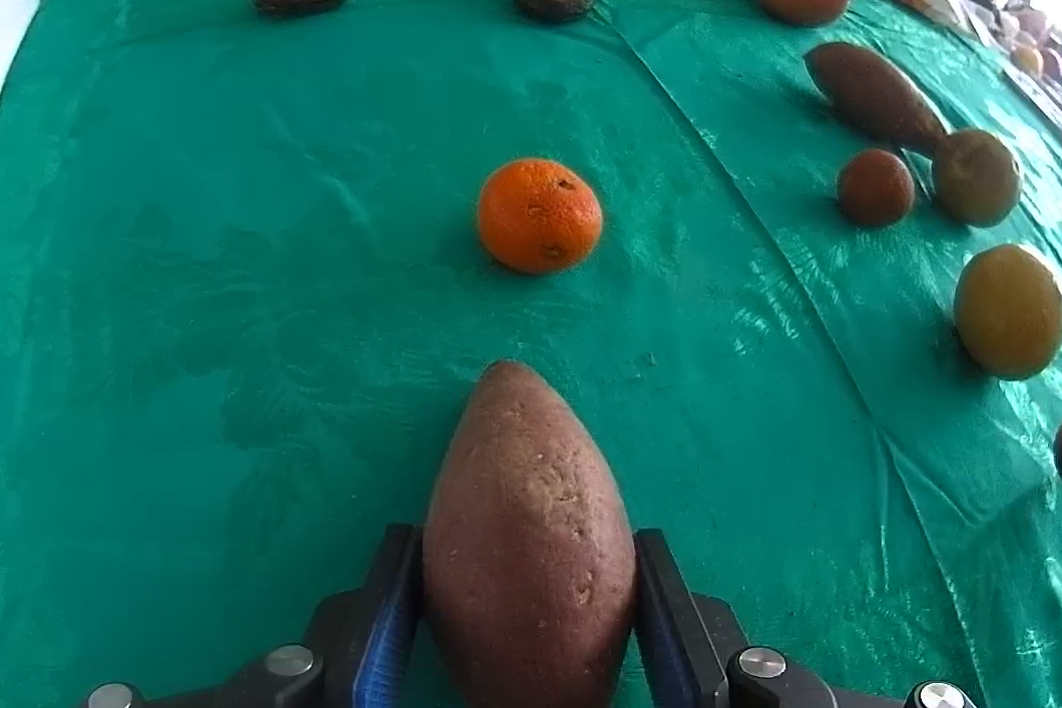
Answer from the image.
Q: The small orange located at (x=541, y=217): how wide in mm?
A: I'd estimate 33 mm.
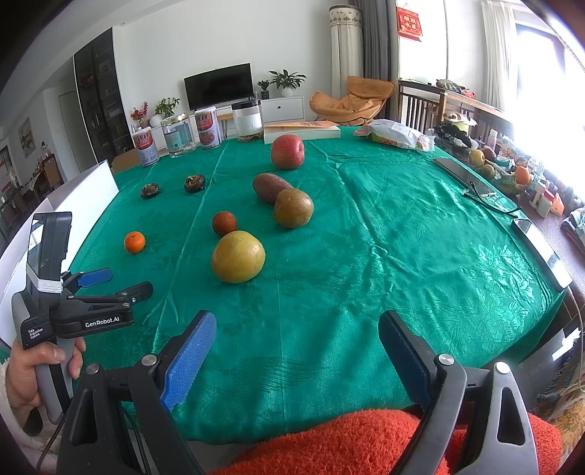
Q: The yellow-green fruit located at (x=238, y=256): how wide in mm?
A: I'd estimate 51 mm.
